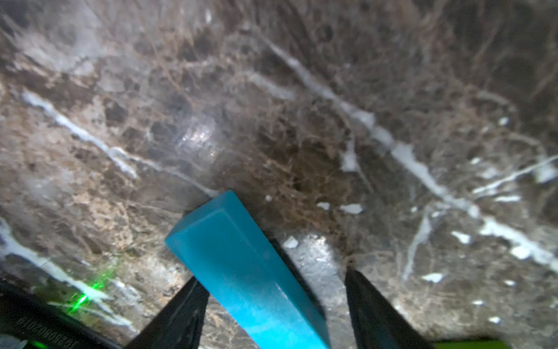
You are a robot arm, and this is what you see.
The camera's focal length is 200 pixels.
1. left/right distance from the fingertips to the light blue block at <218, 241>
Left: 0.021 metres
